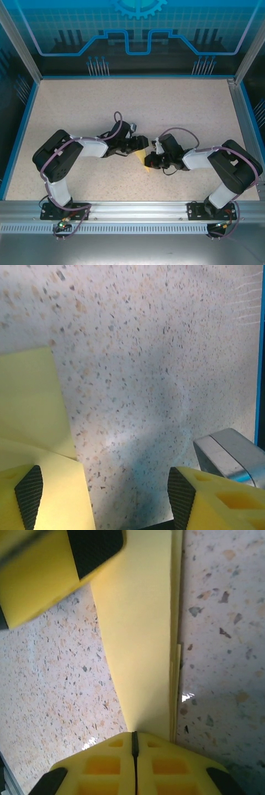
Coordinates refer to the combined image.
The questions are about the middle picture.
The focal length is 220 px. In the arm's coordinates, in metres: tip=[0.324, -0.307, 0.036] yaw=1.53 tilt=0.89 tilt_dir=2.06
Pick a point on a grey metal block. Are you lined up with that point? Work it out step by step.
Grey metal block: at (231, 452)
Going straight down, the gripper lands at: (67, 460)
Gap right in the picture ≈ 0.052 m
Gap up in the picture ≈ 0.006 m
Picture right, in the arm's axes = (cos(yaw), sin(yaw)) = (cos(1.53), sin(1.53)) = (0.041, 0.999)
Picture up, in the arm's axes = (-sin(yaw), cos(yaw)) = (-0.999, 0.041)
Move = gap right * picture right + gap up * picture up = 0.052 * (0.041, 0.999) + 0.006 * (-0.999, 0.041) = (-0.004, 0.052) m
Goal = tip + move = (0.324, -0.307) + (-0.004, 0.052) = (0.320, -0.255) m
Length of the move = sqrt((-0.004)^2 + 0.052^2) = 0.052 m
Lined up (within 0.02 m)? 0.052 >= 0.02, so no
